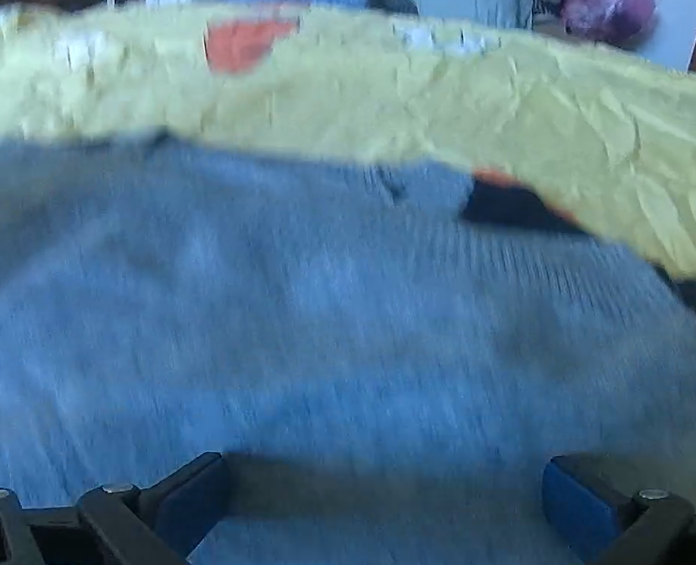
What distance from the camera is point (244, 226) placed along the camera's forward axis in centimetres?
22.6

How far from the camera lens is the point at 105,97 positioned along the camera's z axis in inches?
15.82

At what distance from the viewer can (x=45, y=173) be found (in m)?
0.268

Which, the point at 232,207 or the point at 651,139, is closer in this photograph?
the point at 232,207

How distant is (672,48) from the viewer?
182.5 centimetres

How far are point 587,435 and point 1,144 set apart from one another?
37.1 centimetres

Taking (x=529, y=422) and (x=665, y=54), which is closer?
(x=529, y=422)

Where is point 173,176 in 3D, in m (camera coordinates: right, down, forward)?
(-0.087, -0.053, 0.268)

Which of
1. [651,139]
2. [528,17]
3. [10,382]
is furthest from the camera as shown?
[528,17]

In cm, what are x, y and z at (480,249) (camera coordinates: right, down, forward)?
(5.0, -1.3, 21.1)

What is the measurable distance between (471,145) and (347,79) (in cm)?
12.9

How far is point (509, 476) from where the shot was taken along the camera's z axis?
0.485ft

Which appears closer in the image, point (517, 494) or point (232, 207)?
point (517, 494)

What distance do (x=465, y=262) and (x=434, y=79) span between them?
0.268m

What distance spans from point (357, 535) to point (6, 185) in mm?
249

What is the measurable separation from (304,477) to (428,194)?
0.176 m

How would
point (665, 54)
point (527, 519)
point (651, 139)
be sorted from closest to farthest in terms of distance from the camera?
point (527, 519) < point (651, 139) < point (665, 54)

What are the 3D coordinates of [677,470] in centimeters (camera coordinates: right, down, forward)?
(9.9, 5.6, 14.2)

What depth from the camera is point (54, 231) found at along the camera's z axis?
22.3 cm

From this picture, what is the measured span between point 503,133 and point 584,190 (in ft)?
0.246

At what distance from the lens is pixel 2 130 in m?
0.364

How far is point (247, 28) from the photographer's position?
51.1 centimetres

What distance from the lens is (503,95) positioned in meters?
0.402
